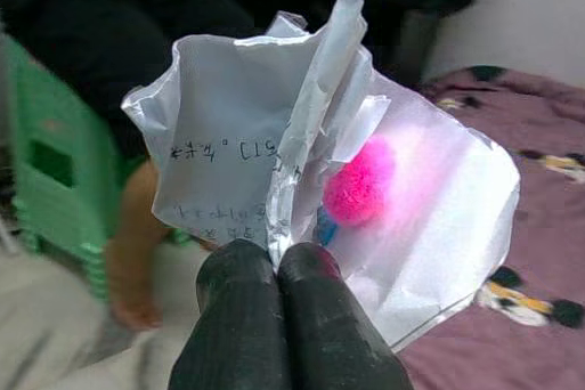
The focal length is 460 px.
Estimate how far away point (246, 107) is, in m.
0.113
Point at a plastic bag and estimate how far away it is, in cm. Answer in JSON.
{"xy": [250, 121], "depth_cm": 11.4}
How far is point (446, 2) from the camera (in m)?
0.891
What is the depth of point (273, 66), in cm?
10.7
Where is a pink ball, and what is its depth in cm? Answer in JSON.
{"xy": [354, 200], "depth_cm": 12.7}
